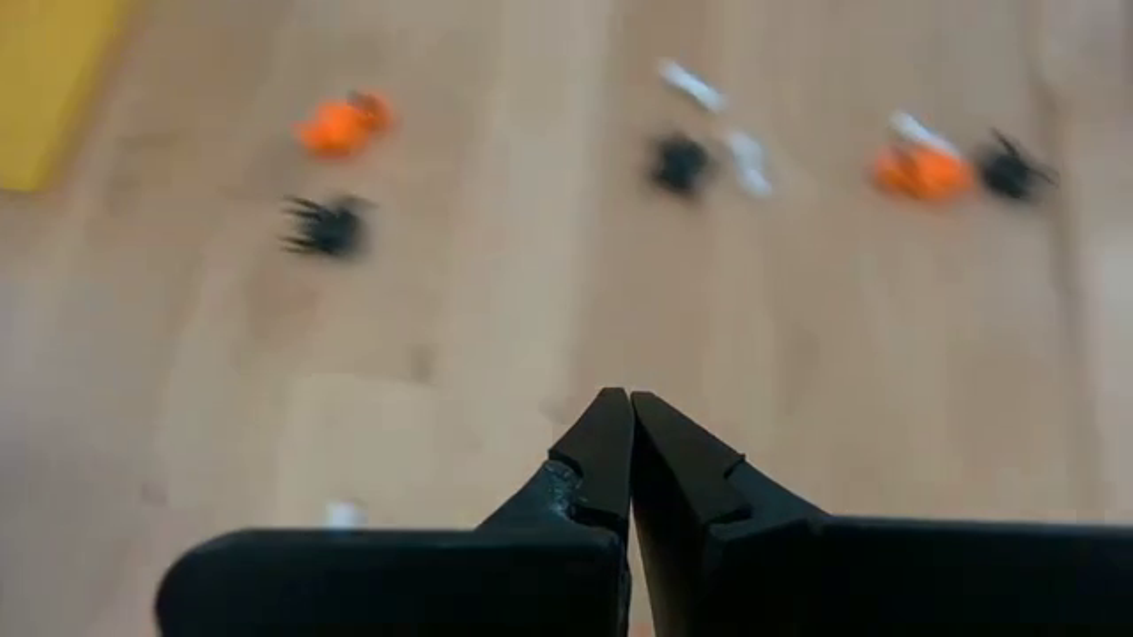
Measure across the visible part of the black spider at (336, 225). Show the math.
Actual size ≈ 2.3 cm
Endpoints: (298, 224), (362, 227)
Size in pixels = √((362 − 298)² + (227 − 224)²) = 64 px
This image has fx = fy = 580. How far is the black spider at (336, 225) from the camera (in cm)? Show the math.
Distance from the camera = focal length × actual size / size in pixels = 580 × 2.3 / 64 = 20.8 cm
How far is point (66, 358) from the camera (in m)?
0.187
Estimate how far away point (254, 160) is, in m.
0.220
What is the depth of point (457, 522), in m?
0.177
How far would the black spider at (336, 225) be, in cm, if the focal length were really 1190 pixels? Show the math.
Distance from the camera = focal length × actual size / size in pixels = 1190 × 2.3 / 64 = 42.8 cm
